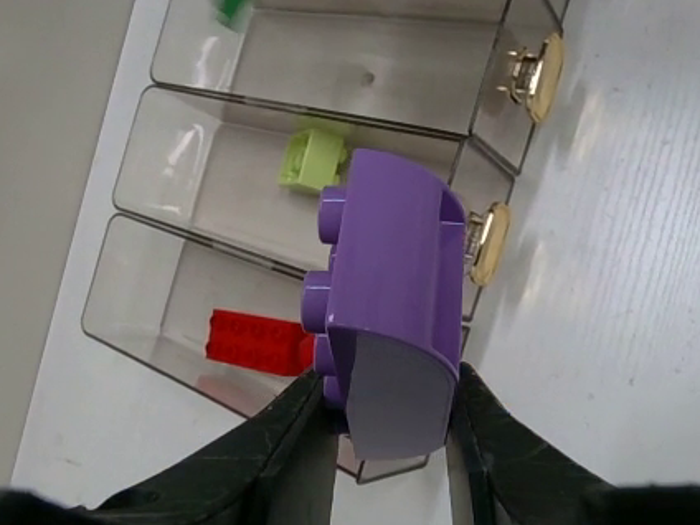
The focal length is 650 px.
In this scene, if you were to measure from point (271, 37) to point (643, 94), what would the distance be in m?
0.25

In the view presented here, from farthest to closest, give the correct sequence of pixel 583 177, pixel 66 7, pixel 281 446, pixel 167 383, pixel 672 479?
pixel 66 7
pixel 167 383
pixel 583 177
pixel 672 479
pixel 281 446

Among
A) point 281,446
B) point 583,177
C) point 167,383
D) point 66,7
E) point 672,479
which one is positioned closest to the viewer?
point 281,446

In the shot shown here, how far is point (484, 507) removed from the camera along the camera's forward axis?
66 mm

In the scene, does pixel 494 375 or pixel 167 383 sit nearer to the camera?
pixel 494 375

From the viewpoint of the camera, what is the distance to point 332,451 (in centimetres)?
12.9

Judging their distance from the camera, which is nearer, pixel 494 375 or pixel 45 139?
pixel 494 375

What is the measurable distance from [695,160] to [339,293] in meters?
0.25

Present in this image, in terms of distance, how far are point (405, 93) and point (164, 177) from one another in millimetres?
169

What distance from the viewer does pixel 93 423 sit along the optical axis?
1.590 ft

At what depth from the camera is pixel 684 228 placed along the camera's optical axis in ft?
0.92

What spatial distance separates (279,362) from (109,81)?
0.962ft

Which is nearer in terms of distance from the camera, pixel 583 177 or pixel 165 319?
pixel 583 177

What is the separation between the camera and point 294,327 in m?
0.37

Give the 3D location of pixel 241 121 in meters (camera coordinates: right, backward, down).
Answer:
(-0.068, -0.428, -0.089)

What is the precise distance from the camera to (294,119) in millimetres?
362

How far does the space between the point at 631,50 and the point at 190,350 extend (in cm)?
32.0

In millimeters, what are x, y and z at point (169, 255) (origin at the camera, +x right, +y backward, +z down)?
(-123, -458, -4)

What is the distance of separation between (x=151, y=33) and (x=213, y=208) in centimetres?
16.2

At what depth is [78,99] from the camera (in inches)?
20.25

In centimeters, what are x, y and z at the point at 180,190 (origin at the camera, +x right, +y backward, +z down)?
(-11.4, -45.6, -4.8)

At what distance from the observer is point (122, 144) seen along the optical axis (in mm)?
515

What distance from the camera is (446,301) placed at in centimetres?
11.0
